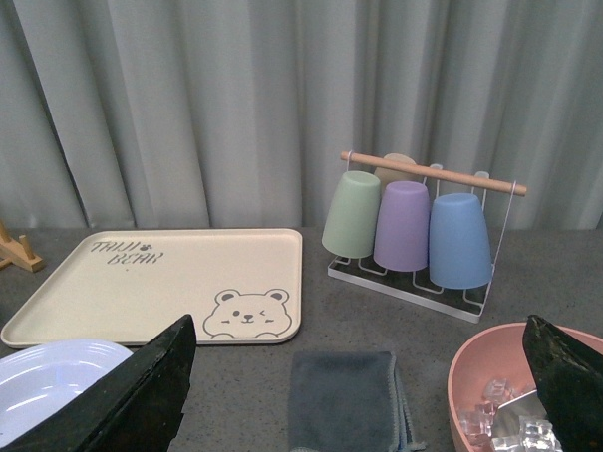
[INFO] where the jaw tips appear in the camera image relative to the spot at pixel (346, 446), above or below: Above.
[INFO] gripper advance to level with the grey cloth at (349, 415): 7 in.
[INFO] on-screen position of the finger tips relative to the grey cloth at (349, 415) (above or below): Above.
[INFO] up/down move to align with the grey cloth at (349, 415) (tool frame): Down 11 in.
